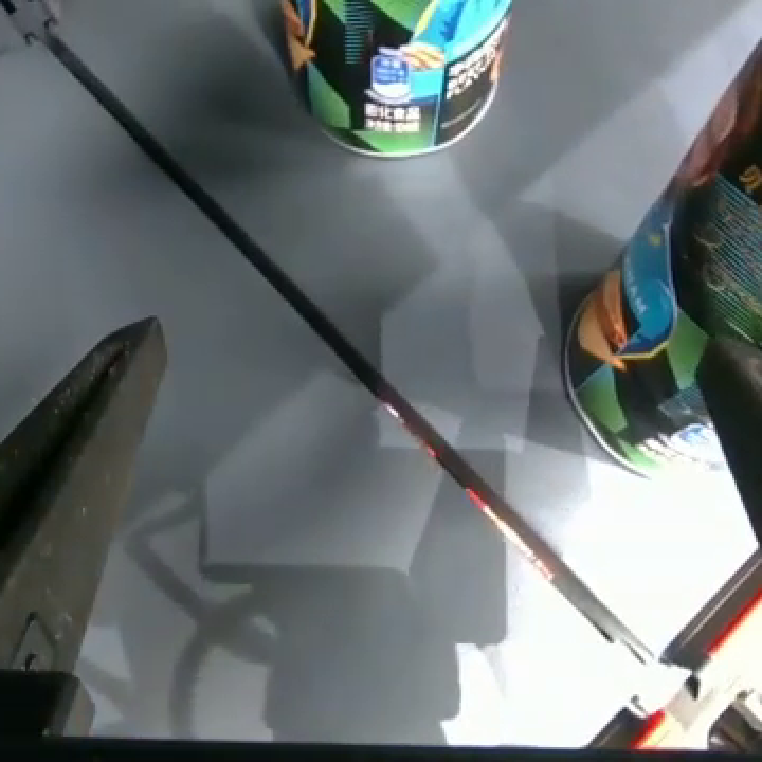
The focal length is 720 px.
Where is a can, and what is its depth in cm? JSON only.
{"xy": [392, 60], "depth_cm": 19.3}
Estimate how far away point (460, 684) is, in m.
0.188
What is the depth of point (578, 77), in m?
0.247
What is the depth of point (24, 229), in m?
0.232
